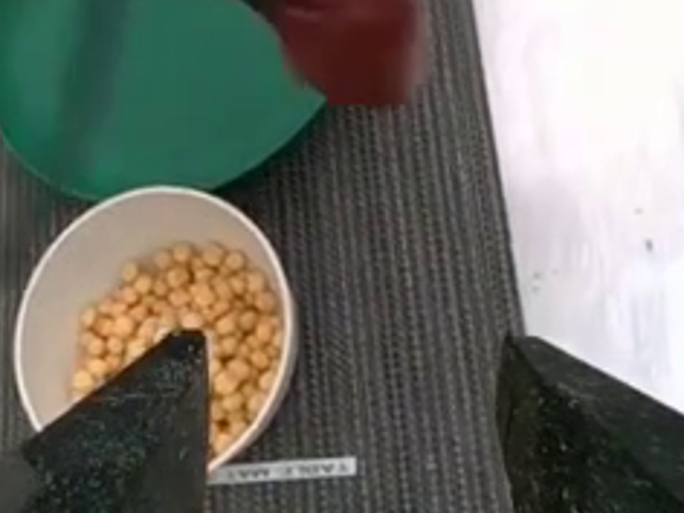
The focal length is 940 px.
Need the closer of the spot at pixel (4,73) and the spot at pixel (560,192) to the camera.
The spot at pixel (560,192).
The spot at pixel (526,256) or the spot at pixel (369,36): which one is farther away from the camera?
The spot at pixel (526,256).
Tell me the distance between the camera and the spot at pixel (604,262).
Approximately 50.2 cm.
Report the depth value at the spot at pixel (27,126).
Approximately 59.0 cm.
